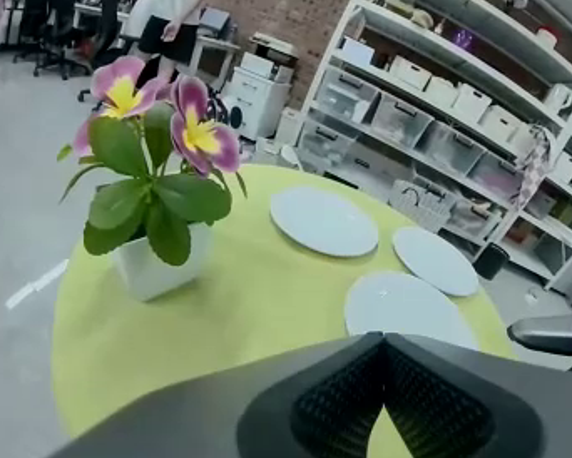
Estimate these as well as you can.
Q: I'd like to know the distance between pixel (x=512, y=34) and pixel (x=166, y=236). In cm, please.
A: 235.2 centimeters
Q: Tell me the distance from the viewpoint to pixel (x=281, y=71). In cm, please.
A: 198.5 centimeters
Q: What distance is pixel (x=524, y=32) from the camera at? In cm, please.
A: 92.2 centimeters
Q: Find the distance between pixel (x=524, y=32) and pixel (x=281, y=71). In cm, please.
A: 193.3 centimeters
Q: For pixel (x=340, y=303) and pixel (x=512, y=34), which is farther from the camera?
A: pixel (x=512, y=34)
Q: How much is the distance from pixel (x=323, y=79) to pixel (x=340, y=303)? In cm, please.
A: 182.6 centimeters
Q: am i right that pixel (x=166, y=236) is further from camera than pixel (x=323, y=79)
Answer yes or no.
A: no
